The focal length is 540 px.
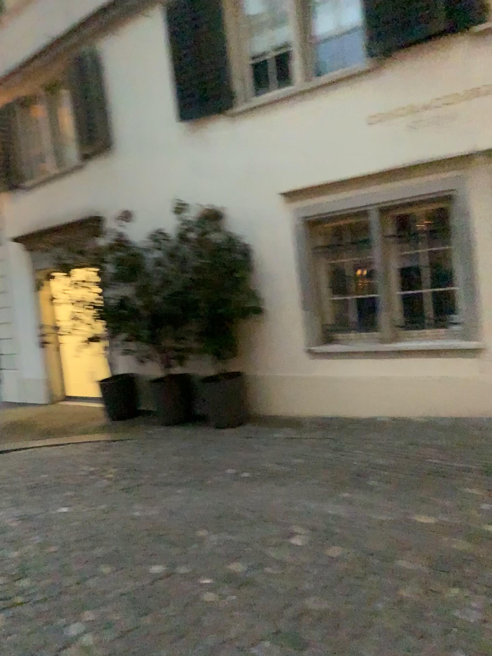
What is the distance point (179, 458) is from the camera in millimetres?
4816

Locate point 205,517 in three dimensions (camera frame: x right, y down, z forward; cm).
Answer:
(-25, 125, 346)

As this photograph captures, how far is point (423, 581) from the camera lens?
2.45 metres

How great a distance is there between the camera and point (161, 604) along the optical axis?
8.28ft

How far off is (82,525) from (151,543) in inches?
26.6

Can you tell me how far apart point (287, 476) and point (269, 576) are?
1.38 metres

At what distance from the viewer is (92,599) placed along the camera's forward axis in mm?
2654

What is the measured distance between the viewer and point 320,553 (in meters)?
2.82

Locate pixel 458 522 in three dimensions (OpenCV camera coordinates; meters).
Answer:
(1.17, 1.11, 2.98)

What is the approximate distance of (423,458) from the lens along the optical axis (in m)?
4.07

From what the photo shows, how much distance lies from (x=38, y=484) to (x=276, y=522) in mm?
2370

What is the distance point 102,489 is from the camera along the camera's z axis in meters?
4.27

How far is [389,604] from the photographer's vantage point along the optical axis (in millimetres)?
2309

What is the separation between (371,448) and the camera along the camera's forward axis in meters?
4.48

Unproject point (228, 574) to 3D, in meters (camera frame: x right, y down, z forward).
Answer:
(-0.08, 1.27, 2.73)
